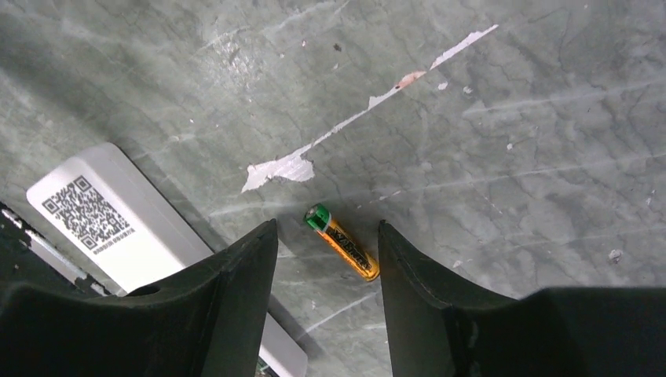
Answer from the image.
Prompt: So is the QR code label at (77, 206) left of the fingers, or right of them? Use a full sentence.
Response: To reach the QR code label at (77, 206), the hand has to go left.

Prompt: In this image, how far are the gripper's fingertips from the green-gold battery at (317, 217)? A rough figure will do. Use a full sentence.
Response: The green-gold battery at (317, 217) lies roughly 0.01 m from the fingertips.

